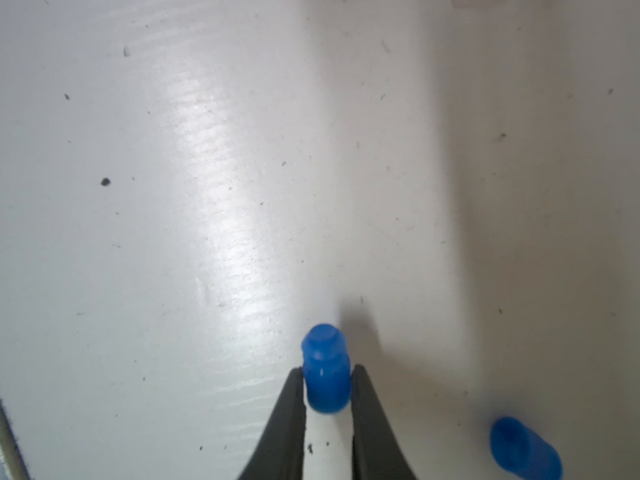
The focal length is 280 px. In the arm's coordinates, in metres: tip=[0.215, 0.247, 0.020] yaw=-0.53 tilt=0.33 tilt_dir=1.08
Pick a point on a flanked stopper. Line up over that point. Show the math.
Flanked stopper: at (325, 349)
Where the gripper would land: (322, 385)
Gap right in the image ≈ 0.001 m
Gap up in the image ≈ 0.016 m
Image right, in the arm's axes = (cos(yaw), sin(yaw)) = (cos(-0.53), sin(-0.53)) = (0.863, -0.506)
Image up, in the arm's axes = (-sin(yaw), cos(yaw)) = (0.506, 0.863)
Move = gap right × image right + gap up × image up = 0.001 × (0.863, -0.506) + 0.016 × (0.506, 0.863) = (0.009, 0.013) m
Target = tip + move = (0.215, 0.247) + (0.009, 0.013) = (0.224, 0.260) m
Length of the move = √(0.009² + 0.013²) = 0.016 m
Lined up to begin with (within 0.02 m)? 0.016 < 0.02, so yes
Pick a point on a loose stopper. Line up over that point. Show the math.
Loose stopper: at (525, 450)
Where the gripper would land: (322, 385)
Gap right in the image ≈ 0.070 m
Gap up in the image ≈ -0.020 m
Image right, in the arm's axes = (cos(yaw), sin(yaw)) = (cos(-0.53), sin(-0.53)) = (0.863, -0.506)
Image up, in the arm's axes = (-sin(yaw), cos(yaw)) = (0.506, 0.863)
Move = gap right × image right + gap up × image up = 0.070 × (0.863, -0.506) + (-0.020) × (0.506, 0.863) = (0.050, -0.053) m
Target = tip + move = (0.215, 0.247) + (0.050, -0.053) = (0.265, 0.194) m
Length of the move = √(0.050² + (-0.053)²) = 0.073 m
Lined up to begin with (within 0.02 m)? 0.073 ≥ 0.02, so no
